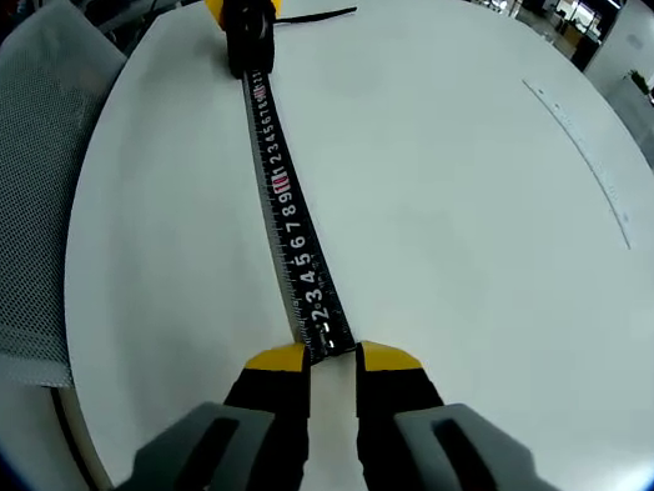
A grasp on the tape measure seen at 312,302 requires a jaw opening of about 3 cm.
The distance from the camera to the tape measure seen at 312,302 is 13 cm.
